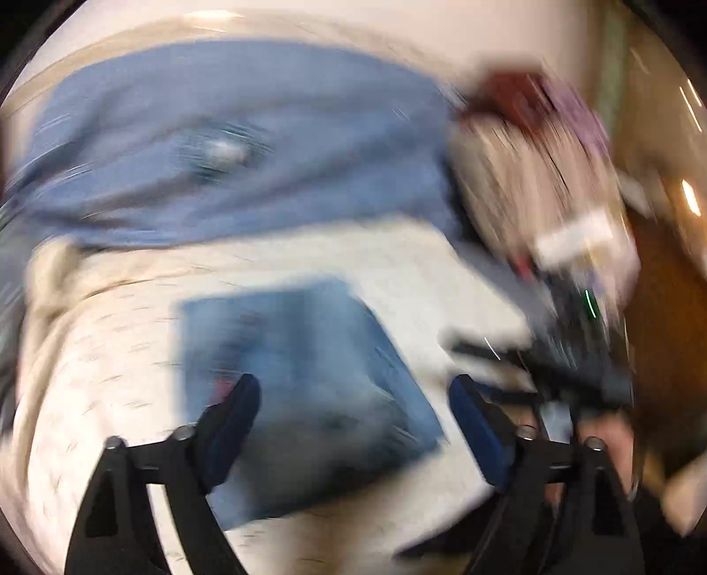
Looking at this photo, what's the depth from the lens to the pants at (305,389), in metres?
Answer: 0.244 metres.
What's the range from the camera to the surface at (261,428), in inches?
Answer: 8.1 inches.
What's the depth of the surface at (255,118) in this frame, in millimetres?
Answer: 398 millimetres.
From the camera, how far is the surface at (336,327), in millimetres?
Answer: 302 millimetres.
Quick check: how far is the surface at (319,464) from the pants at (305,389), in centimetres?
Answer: 7.3 centimetres.
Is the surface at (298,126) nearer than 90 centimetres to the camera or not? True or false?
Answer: True.
